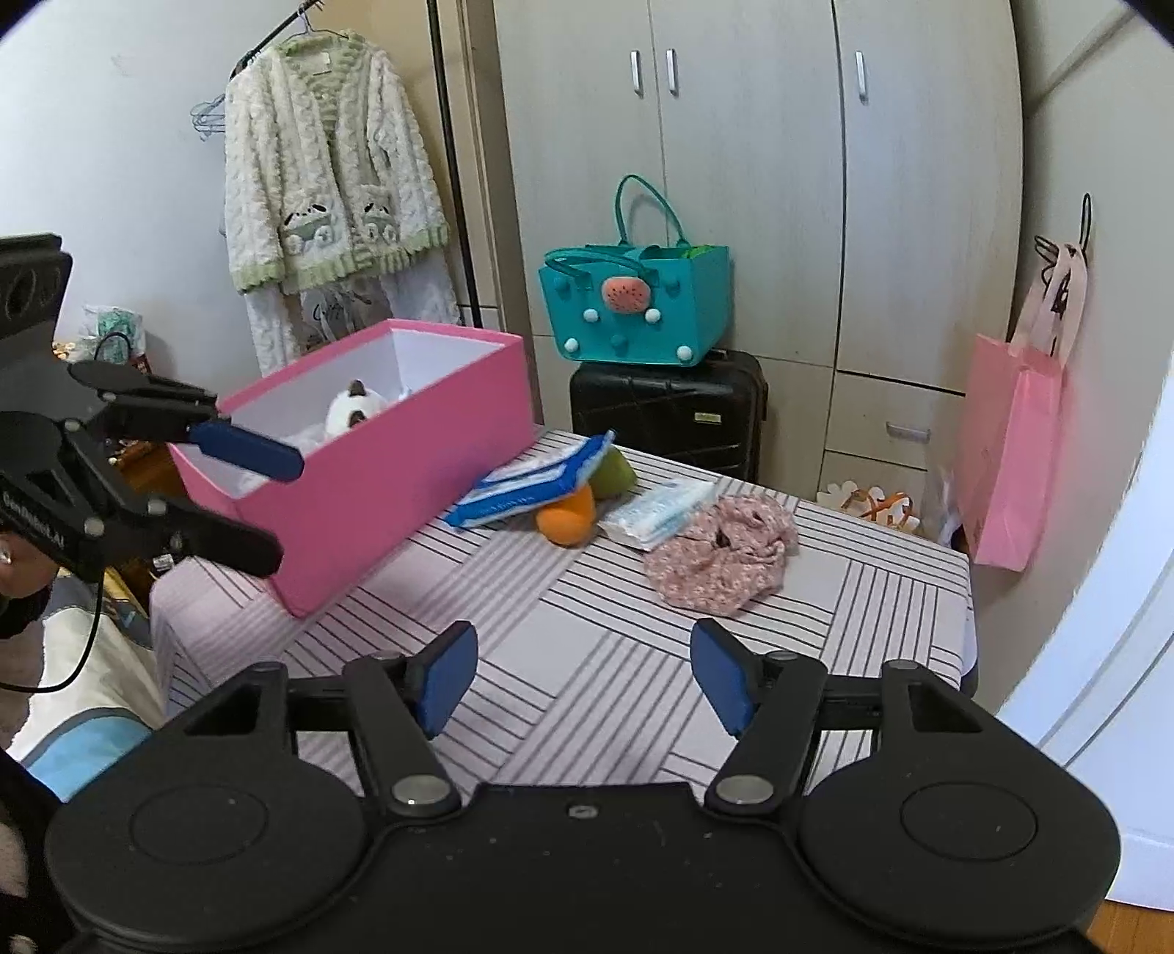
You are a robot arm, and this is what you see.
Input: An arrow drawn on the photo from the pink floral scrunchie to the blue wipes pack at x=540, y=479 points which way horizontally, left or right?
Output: left
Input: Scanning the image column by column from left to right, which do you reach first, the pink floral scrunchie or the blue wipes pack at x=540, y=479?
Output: the blue wipes pack
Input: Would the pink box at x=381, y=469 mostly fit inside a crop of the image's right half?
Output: no
